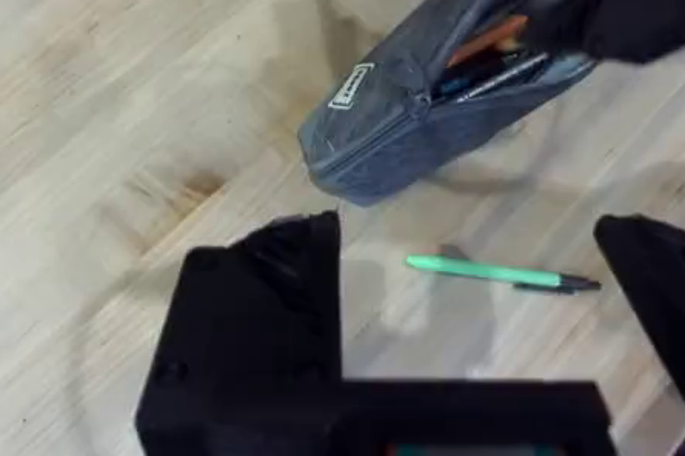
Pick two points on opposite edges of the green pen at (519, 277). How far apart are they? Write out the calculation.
Physical span: about 14.5 cm
Edges: (406, 261), (598, 289)
Span in pixels = sqrt((598 - 406)^2 + (289 - 261)^2) = 194 px
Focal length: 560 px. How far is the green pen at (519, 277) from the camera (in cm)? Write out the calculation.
Distance from the camera = focal length * physical span / span in pixels = 560 * 14.5 / 194 = 41.9 cm
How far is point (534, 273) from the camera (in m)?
0.405
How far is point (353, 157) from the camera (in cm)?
34.4
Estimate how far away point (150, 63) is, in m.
0.398
